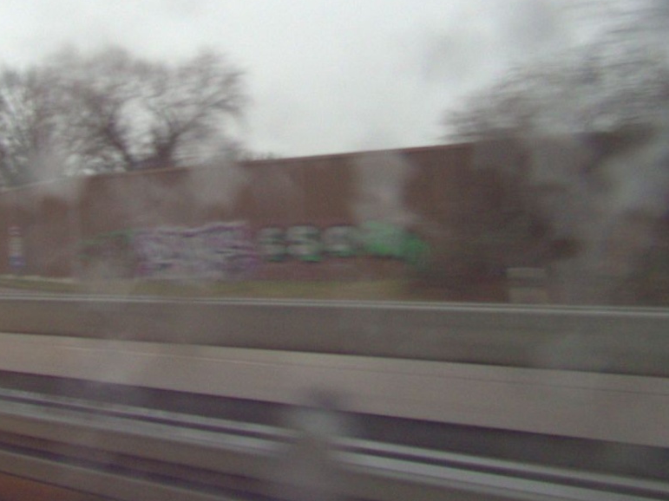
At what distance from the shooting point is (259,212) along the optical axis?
35187 millimetres

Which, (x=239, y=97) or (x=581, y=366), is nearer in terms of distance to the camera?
(x=581, y=366)

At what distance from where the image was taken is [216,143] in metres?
43.8

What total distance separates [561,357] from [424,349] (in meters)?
0.44

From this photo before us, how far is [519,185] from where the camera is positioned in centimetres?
2714

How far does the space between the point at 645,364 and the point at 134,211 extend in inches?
1455

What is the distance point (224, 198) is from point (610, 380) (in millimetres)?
33706

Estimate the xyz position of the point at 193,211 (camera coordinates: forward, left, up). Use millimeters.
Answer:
(36745, 6066, 1656)

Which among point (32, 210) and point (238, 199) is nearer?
point (238, 199)

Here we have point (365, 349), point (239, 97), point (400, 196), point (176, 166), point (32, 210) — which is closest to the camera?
point (365, 349)

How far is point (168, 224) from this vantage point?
37.2 m

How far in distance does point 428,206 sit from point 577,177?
7.41 meters

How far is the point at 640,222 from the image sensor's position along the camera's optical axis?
2376 cm

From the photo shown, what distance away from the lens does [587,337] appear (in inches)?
109

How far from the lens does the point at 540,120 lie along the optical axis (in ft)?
86.3

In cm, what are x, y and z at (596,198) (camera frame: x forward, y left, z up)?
(2903, -789, 158)

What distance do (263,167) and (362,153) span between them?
4.32m

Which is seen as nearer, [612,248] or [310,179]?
[612,248]

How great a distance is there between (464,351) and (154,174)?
35.7m

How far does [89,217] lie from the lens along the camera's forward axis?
129 ft

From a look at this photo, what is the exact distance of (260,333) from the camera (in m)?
3.35

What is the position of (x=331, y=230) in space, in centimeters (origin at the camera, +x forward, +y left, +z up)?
(3390, 24, 76)

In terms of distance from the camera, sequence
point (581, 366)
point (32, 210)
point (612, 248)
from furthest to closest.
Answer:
point (32, 210)
point (612, 248)
point (581, 366)
